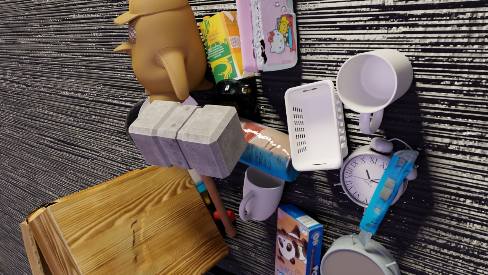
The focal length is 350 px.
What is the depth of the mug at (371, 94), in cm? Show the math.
Edge pixels: (410, 61), (359, 127)
Actual span: about 11.0 cm
Span in pixels = sqrt((410 - 359)^2 + (127 - 61)^2) = 83 px
Distance = focal length * actual span / span in pixels = 350 * 11.0 / 83 = 46.4 cm
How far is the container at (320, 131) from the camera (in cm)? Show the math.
Edge pixels: (312, 82), (322, 170)
Actual span: about 13.5 cm
Span in pixels = sqrt((322 - 312)^2 + (170 - 82)^2) = 89 px
Distance = focal length * actual span / span in pixels = 350 * 13.5 / 89 = 53.1 cm
